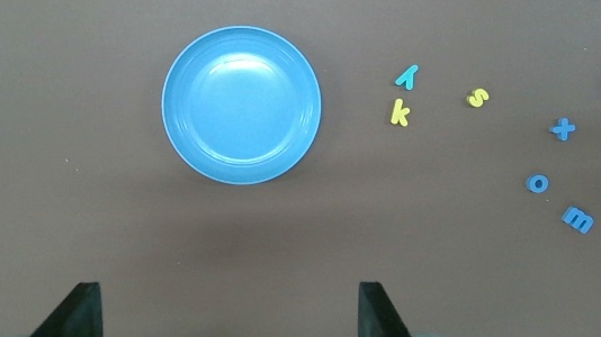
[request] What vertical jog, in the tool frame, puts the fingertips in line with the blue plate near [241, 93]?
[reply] 7.0 centimetres up.
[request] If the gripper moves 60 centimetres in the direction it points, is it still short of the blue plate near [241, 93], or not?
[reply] No.
